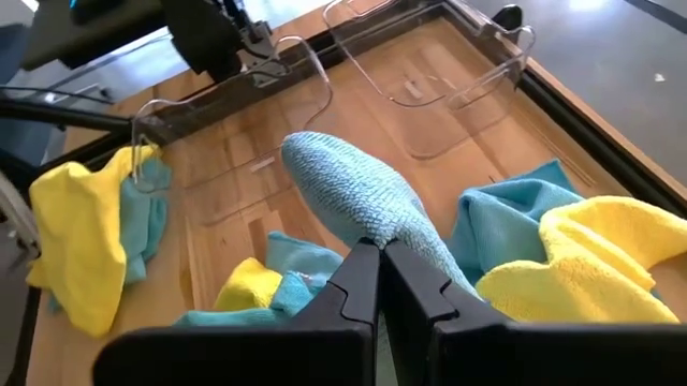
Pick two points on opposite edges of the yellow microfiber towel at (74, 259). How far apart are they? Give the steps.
Actual size: about 20.0 cm
Opposite edges: (71, 321), (81, 164)
Size in pixels = sqrt((81 - 71)^2 + (321 - 164)^2) = 157 px
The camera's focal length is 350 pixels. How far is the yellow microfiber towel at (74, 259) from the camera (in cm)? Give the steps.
Distance from the camera = focal length * actual size / size in pixels = 350 * 20.0 / 157 = 44.6 cm
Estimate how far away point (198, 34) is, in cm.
47.7
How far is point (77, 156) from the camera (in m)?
0.605
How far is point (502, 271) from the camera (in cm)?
29.4
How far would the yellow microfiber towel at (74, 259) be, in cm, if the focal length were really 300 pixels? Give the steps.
Distance from the camera = focal length * actual size / size in pixels = 300 * 20.0 / 157 = 38.2 cm
